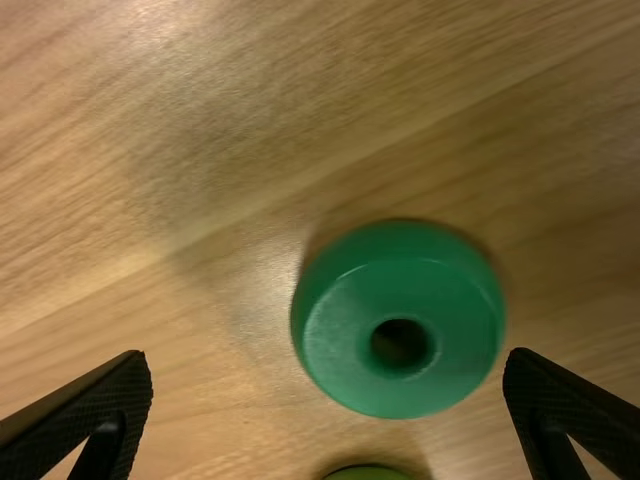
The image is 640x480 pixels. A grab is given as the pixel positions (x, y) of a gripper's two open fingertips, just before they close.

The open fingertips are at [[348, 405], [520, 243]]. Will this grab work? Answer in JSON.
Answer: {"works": true}

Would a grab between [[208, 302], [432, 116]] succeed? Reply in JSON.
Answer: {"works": false, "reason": "misses"}

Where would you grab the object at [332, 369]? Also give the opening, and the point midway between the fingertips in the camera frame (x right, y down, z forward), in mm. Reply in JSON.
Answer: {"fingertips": [[259, 337], [537, 283]], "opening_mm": 81, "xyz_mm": [20, 21, 113]}

